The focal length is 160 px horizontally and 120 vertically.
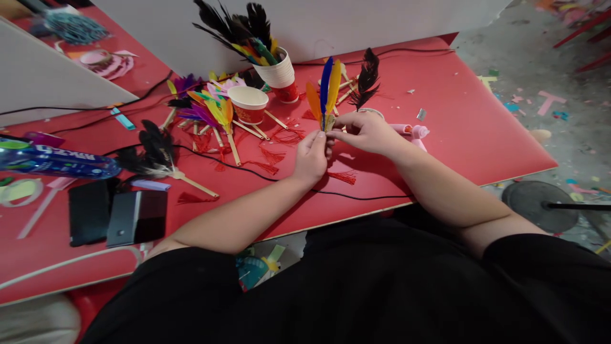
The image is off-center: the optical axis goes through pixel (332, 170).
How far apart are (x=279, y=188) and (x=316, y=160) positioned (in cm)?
9.0

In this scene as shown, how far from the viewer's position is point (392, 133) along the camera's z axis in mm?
263

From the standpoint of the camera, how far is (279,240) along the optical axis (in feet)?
3.156

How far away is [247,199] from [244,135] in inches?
9.42

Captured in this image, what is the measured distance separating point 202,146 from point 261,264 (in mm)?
948

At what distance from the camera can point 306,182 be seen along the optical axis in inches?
10.89

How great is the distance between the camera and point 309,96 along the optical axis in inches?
9.53

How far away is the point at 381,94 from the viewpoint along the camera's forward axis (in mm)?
410

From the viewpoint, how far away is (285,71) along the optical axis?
0.317 metres

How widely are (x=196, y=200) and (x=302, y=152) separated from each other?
295 millimetres

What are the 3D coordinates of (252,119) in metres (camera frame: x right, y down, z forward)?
(-0.188, -0.161, 0.367)

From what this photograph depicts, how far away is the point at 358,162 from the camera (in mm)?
360

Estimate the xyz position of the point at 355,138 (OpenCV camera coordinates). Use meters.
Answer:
(0.038, -0.073, 0.263)

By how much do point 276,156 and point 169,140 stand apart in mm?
262

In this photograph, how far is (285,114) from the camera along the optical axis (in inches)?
16.11

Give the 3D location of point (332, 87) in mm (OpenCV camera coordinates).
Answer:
(0, -165, 231)

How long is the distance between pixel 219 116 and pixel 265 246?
3.259ft

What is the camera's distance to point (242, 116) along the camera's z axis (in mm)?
354
